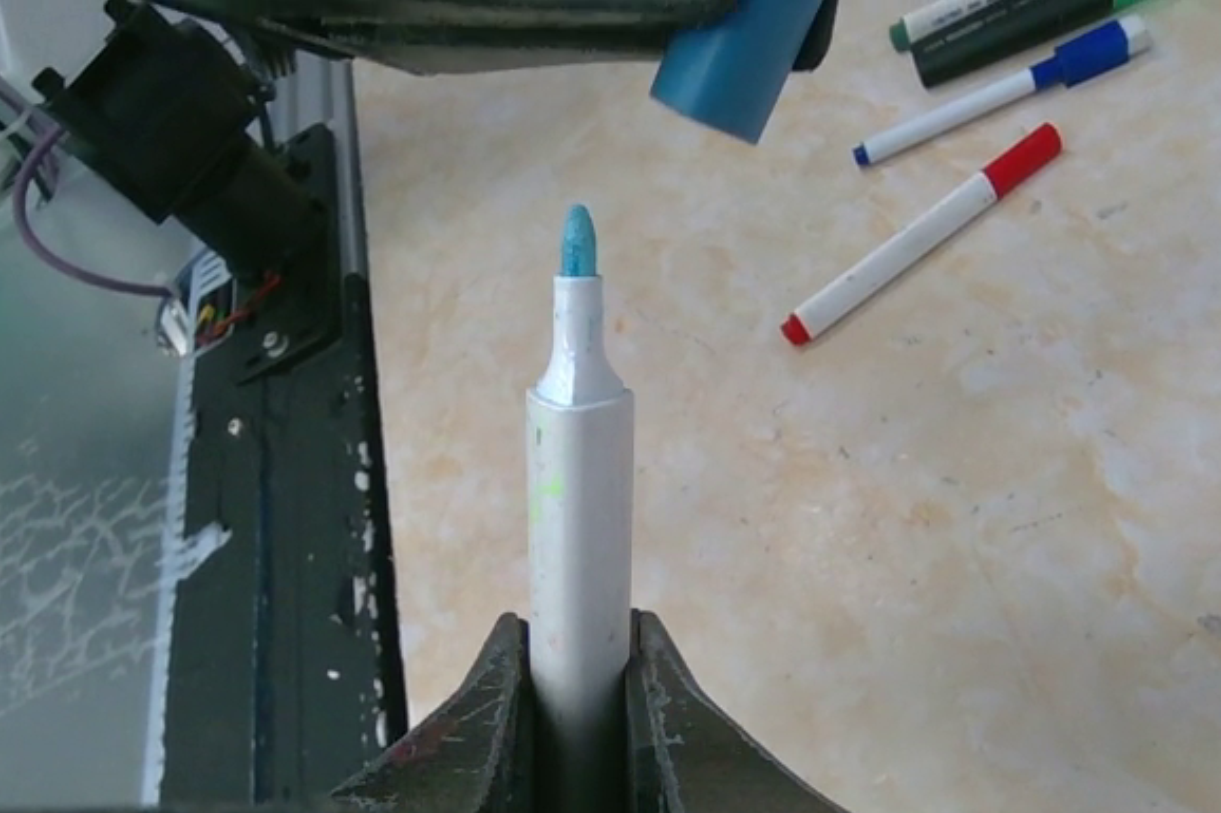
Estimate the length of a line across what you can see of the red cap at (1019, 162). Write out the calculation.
Real size ≈ 3.0 cm
Opposite edges: (992, 183), (1058, 133)
Size in the image = √((1058 − 992)² + (183 − 133)²) = 83 px
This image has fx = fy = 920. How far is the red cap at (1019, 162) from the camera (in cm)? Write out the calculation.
Distance = focal length × real size / size in the image = 920 × 3.0 / 83 = 33.3 cm
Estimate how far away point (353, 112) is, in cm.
60.0
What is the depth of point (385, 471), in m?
0.428
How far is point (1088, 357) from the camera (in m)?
0.299
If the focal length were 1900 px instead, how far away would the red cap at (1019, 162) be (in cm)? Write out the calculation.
Distance = focal length × real size / size in the image = 1900 × 3.0 / 83 = 68.7 cm
